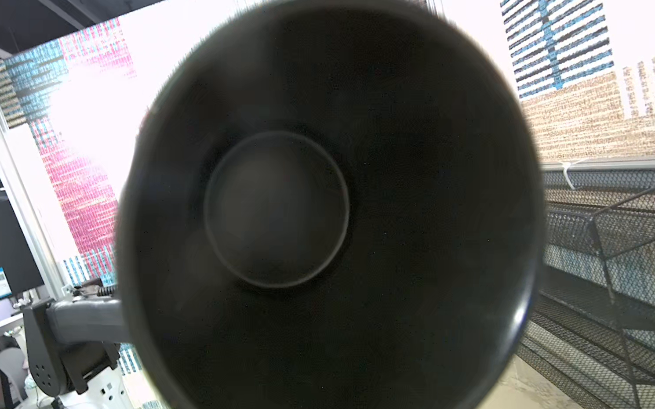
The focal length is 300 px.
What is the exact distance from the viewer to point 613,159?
18.38 inches

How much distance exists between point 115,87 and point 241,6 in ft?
1.07

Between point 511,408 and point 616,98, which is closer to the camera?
point 616,98

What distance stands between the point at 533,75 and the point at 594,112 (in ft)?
0.38

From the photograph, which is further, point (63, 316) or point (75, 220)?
point (75, 220)

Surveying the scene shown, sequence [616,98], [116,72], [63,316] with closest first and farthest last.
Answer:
[63,316]
[616,98]
[116,72]

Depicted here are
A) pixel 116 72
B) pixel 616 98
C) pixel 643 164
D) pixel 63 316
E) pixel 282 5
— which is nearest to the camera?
pixel 282 5

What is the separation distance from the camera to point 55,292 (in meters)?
0.62

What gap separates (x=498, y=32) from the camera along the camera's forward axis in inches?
23.99

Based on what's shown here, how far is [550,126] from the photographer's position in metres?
0.56

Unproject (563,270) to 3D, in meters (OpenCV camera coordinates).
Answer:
(0.448, 0.121, 0.623)

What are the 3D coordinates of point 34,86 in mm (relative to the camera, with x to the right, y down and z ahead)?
(-656, -246, 604)

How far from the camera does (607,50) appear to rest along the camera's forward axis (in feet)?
1.49

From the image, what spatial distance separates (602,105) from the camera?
477mm

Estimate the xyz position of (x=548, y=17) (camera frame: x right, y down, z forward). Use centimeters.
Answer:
(33.1, -26.2, 51.3)

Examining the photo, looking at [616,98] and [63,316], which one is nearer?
[63,316]

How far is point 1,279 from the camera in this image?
64.1 centimetres

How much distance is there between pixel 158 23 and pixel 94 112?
23.4 centimetres

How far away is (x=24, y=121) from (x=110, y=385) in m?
0.61

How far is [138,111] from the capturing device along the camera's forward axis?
25.28 inches

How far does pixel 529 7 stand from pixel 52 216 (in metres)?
1.02

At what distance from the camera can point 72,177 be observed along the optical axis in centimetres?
62.9

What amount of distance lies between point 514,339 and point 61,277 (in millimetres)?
905
